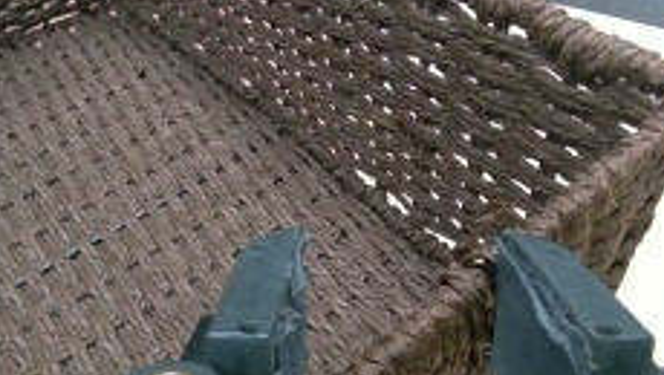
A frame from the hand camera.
Input: Estimate how far from the lens pixel 630,281 is.
(1) 14 centimeters (2) 26 centimeters
Output: 2
Input: Can you tell how far the basket at 30,186 is from the camera?
(1) 30 centimeters (2) 48 centimeters
Output: 1
Input: What depth would a depth sensor at the camera report for pixel 370,113?
(1) 16 centimeters (2) 27 centimeters
Output: 2
Input: Find the distance between pixel 62,131 and the camera.
(1) 33 centimeters (2) 51 centimeters
Output: 1
